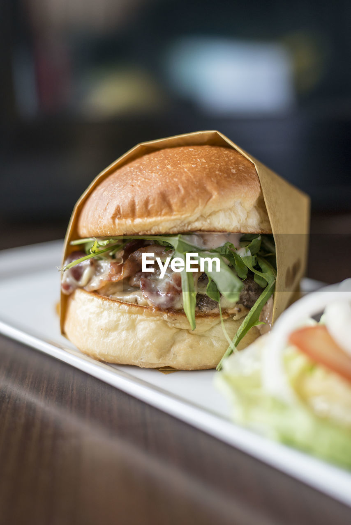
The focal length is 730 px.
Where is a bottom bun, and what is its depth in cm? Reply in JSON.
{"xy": [146, 334], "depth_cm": 36.9}
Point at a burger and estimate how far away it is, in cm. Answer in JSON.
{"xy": [155, 253], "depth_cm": 38.0}
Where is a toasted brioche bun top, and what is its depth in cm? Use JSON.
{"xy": [178, 196], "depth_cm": 35.7}
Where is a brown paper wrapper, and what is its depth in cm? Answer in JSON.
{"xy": [275, 200], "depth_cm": 39.0}
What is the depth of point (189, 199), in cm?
35.5
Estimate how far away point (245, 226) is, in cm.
36.9
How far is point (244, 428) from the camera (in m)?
0.302
